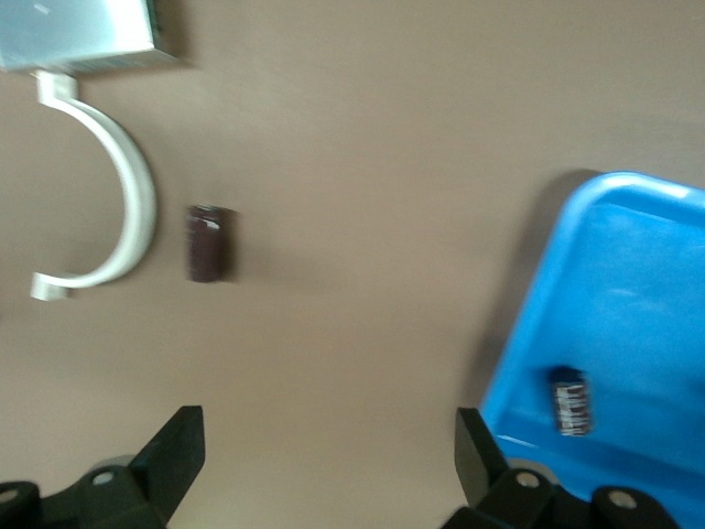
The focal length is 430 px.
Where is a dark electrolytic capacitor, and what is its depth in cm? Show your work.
Location: (568, 385)
Opposite edges: (566, 366), (576, 435)
Apparent span = √((576 - 566)² + (435 - 366)²) = 70 px
Real span ≈ 5.3 cm
Distance from the camera = focal length · real span / apparent span = 430 · 5.3 / 70 = 32.6 cm
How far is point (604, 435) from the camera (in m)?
0.36
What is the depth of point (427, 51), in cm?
31.2
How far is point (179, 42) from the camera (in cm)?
33.6
